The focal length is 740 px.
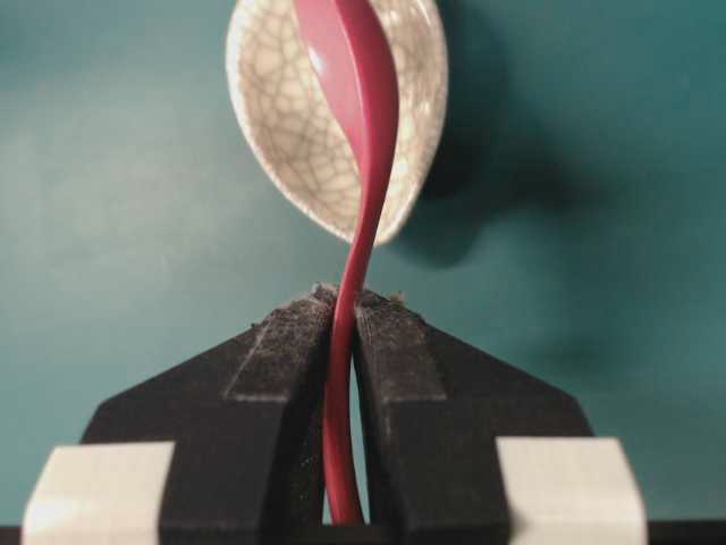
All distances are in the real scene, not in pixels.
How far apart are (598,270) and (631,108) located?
48mm

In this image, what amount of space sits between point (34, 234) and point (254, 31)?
115 mm

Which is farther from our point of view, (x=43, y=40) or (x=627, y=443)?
(x=43, y=40)

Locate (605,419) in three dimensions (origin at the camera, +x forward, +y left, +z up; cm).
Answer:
(21.6, -7.3, -4.0)

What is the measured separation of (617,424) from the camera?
0.215 meters

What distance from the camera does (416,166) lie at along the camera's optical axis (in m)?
0.205

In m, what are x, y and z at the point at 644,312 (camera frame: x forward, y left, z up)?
(0.213, -0.083, -0.008)

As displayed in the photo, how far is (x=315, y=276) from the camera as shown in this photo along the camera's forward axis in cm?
23.9

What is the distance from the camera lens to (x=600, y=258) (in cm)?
21.6

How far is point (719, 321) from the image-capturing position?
0.207 m

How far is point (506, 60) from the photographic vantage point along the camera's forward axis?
22.3 centimetres

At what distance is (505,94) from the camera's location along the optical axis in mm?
223

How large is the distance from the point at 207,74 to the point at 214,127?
1.9 centimetres

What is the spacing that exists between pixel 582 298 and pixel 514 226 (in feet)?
0.095

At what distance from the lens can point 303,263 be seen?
9.48 inches

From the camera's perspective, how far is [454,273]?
0.746 ft

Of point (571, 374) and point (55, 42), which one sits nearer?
point (571, 374)

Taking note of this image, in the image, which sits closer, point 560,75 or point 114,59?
point 560,75

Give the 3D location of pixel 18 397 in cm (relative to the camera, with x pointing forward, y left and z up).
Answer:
(26.8, 12.3, -4.1)

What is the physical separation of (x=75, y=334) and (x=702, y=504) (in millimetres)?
211

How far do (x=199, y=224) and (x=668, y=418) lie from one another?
0.160m
